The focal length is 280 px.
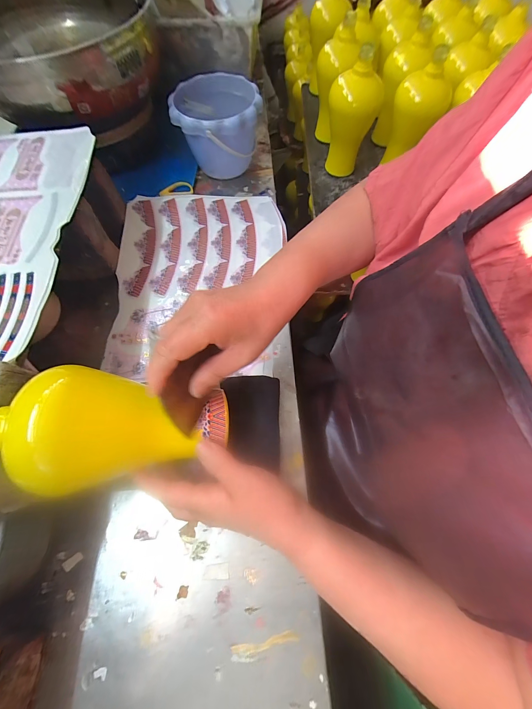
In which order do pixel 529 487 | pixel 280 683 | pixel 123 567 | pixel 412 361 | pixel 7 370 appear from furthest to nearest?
pixel 123 567, pixel 280 683, pixel 7 370, pixel 412 361, pixel 529 487

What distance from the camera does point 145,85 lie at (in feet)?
1.48

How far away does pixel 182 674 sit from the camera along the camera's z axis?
27.8cm

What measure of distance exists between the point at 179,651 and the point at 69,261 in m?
0.51

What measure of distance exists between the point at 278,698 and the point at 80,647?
206 mm

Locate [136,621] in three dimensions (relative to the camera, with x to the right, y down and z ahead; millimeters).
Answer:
(-135, 279, 295)

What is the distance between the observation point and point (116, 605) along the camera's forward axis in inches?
11.89

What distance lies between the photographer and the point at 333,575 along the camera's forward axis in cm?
23.2

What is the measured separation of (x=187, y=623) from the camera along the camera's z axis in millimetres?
293

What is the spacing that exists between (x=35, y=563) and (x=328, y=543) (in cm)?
31.0

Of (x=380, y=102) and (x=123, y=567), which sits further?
(x=380, y=102)

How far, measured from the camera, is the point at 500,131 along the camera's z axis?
0.556 ft

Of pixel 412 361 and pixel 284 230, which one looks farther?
pixel 284 230

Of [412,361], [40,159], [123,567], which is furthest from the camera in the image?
[40,159]

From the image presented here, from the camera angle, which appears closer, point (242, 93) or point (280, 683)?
point (280, 683)

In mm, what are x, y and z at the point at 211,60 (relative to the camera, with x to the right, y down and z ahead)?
(-117, -636, 588)

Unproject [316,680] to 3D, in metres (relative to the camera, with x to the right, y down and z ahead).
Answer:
(0.050, 0.319, 0.274)

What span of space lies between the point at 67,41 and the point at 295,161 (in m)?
0.76

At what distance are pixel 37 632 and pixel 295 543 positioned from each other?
29.5 centimetres

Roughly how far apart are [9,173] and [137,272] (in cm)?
18.6

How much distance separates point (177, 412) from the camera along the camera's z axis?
23.8 cm

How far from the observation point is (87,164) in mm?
376

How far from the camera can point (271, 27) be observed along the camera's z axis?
5.387 ft
